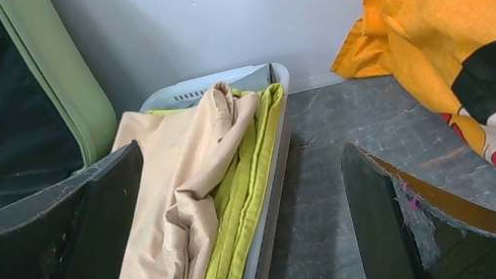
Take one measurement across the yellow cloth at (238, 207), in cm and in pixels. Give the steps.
Physical size ≈ 4.8 cm
Edge pixels: (214, 200), (259, 214)
Size in the image = √((259 − 214)² + (214 − 200)²) = 47 px
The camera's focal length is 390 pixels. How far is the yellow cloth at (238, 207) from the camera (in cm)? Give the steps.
Depth = focal length × physical size ÷ size in the image = 390 × 4.8 ÷ 47 = 39.8 cm
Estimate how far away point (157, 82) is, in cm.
71.8
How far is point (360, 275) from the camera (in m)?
0.41
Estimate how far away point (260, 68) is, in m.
0.53
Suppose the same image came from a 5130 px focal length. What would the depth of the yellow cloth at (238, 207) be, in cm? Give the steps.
Depth = focal length × physical size ÷ size in the image = 5130 × 4.8 ÷ 47 = 523.9 cm
